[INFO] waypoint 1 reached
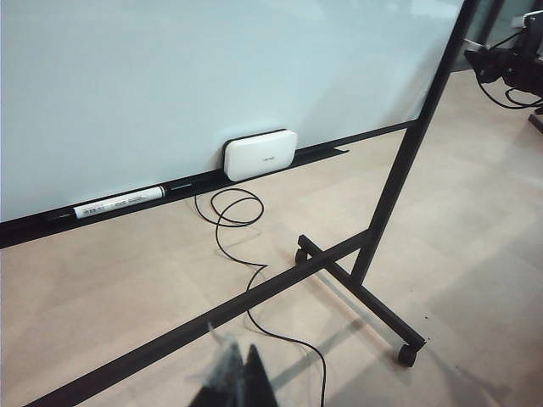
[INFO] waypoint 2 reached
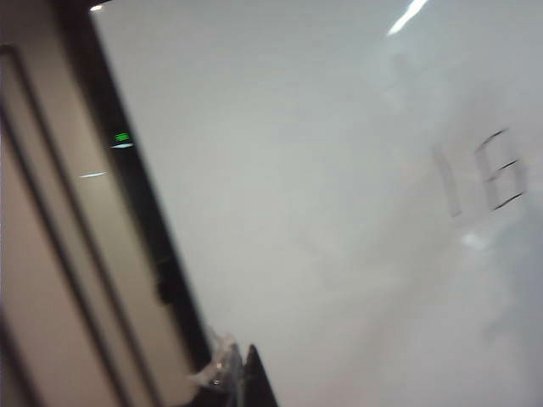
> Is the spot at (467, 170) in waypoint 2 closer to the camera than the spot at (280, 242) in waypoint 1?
yes
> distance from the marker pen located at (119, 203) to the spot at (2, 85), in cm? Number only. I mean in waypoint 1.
17.8
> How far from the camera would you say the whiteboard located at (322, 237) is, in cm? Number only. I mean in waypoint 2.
63.6
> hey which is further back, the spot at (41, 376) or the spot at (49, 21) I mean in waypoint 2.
spot at (41, 376)
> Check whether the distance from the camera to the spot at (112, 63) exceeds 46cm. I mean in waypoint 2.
yes
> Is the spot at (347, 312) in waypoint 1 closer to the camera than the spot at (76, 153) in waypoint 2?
yes
